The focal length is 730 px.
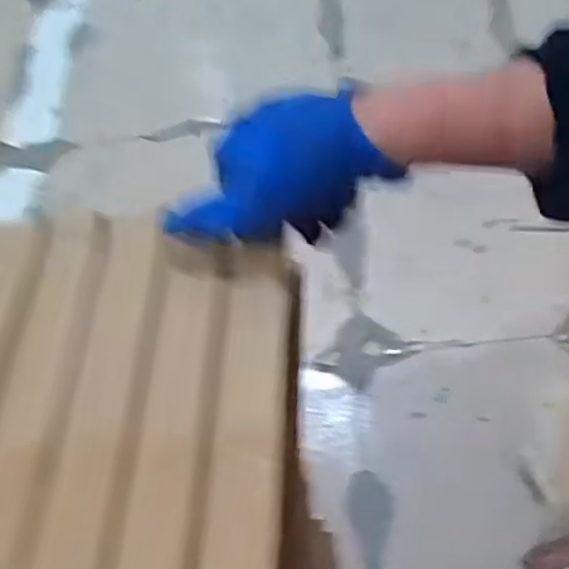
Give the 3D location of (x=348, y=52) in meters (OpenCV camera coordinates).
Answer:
(0.123, -0.418, 1.402)

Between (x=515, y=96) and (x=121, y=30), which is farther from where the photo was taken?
(x=121, y=30)

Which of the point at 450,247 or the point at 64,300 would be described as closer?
the point at 64,300

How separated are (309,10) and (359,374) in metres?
0.746

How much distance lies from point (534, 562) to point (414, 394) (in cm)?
25.3

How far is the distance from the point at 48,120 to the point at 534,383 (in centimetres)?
97.3

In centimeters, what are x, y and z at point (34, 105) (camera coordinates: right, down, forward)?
(-43.3, -30.8, 141.2)

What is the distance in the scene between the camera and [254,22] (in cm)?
142.2

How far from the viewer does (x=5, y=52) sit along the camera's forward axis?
1.636 metres

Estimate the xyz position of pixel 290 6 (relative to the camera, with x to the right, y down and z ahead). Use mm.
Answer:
(18, -493, 1408)

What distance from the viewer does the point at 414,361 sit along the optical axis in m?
0.918

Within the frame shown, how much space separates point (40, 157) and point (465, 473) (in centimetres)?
86.5

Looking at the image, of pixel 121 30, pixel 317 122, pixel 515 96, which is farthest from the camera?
pixel 121 30

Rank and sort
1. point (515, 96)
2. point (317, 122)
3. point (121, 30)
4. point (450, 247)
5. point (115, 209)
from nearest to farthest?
point (515, 96) → point (317, 122) → point (450, 247) → point (115, 209) → point (121, 30)

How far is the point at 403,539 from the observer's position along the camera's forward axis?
81.1cm

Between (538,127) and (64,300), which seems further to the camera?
(64,300)

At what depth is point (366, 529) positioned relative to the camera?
81.5 cm

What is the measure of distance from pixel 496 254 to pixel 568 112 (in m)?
0.656

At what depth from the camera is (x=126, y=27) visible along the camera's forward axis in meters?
1.446

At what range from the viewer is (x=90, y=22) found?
56.57 inches

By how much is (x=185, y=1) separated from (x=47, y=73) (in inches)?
11.41

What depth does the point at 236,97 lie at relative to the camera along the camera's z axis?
142.7cm

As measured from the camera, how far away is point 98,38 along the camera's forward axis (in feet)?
4.652
